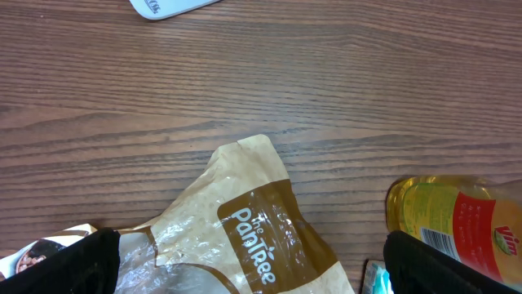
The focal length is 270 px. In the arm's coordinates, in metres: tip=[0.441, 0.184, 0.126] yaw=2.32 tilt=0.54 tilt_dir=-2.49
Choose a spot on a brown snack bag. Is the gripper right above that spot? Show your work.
Brown snack bag: pixel (254, 220)
Going straight down, the gripper lands at: (251, 210)
Offset right in the picture ≈ 0.002 m
Offset up in the picture ≈ -0.007 m
Picture right, in the arm's axes = (cos(yaw), sin(yaw)) = (cos(2.32), sin(2.32)) = (-0.681, 0.732)
Picture up, in the arm's axes = (-sin(yaw), cos(yaw)) = (-0.732, -0.681)
Move = offset right × picture right + offset up × picture up = 0.002 × (-0.681, 0.732) + (-0.007) × (-0.732, -0.681) = (0.004, 0.006) m
Goal = tip + move = (0.441, 0.184) + (0.004, 0.006) = (0.445, 0.190) m
Length of the move = √(0.004² + 0.006²) = 0.007 m
Lined up (within 0.02 m)? 0.007 < 0.02, so yes
